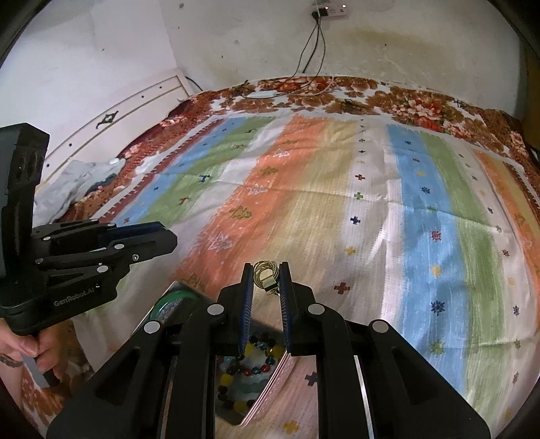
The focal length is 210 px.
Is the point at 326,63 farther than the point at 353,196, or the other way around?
the point at 326,63

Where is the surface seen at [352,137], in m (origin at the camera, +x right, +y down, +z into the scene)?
(0.219, -0.222, 0.487)

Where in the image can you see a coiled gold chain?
(267, 274)

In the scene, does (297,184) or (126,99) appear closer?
(297,184)

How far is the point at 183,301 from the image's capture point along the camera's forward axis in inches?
7.78

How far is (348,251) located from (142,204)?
452 mm

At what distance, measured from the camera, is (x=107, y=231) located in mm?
130

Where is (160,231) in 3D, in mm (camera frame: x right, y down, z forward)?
(-82, 8, 142)

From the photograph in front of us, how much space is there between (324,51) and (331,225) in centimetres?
91.7

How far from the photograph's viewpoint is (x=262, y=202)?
0.364 metres

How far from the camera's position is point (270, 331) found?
6.14 inches

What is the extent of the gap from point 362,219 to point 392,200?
0.248ft

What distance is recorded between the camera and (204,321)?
0.069 meters

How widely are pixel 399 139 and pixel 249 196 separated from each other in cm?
44.4

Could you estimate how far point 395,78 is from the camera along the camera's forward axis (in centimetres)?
66.0

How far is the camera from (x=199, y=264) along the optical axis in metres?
0.288

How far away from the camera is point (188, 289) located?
194 millimetres
